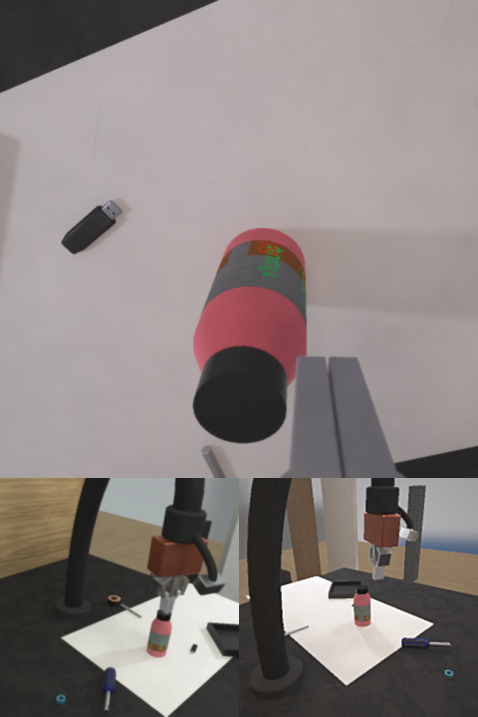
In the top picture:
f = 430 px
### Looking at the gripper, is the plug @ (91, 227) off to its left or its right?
left

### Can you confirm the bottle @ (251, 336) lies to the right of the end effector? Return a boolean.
false

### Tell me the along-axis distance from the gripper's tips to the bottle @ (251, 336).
0.043 meters

